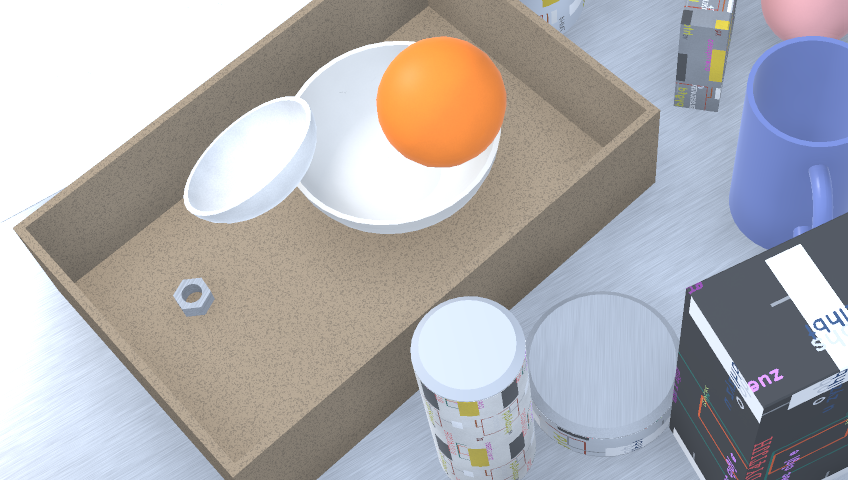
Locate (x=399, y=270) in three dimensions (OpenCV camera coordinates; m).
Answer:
(-0.014, 0.018, 0.805)

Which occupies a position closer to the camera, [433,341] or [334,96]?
[433,341]

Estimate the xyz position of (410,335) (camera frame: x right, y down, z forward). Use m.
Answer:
(-0.007, 0.049, 0.715)

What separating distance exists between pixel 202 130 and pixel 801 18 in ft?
1.174

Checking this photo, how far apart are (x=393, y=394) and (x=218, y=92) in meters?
0.205

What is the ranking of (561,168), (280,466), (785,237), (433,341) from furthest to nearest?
1. (561,168)
2. (785,237)
3. (280,466)
4. (433,341)

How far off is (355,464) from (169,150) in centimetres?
21.3

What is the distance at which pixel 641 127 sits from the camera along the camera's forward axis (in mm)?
751

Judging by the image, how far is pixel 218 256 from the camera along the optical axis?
822mm

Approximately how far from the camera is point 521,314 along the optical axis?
0.786 meters

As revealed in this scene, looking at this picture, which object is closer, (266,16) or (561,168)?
(561,168)

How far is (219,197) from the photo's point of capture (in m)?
0.786

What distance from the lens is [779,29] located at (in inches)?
32.60

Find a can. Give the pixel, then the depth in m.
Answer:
(602,373), 0.725 m

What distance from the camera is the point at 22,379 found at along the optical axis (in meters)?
0.800

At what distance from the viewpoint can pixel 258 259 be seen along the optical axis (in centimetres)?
81.8

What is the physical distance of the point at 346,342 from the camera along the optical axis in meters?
0.785

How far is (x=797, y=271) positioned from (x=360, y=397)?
24.0 cm
